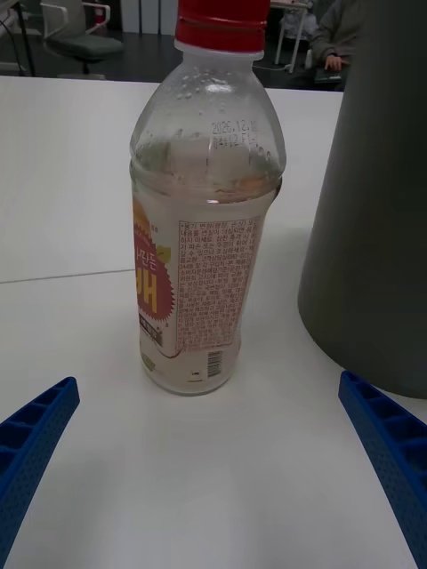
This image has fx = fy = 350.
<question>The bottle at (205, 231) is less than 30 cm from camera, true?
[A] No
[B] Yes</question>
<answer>B</answer>
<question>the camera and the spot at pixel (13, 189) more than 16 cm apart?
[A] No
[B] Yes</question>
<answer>B</answer>
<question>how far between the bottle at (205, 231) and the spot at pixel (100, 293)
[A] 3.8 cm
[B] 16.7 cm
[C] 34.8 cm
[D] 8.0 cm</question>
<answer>B</answer>
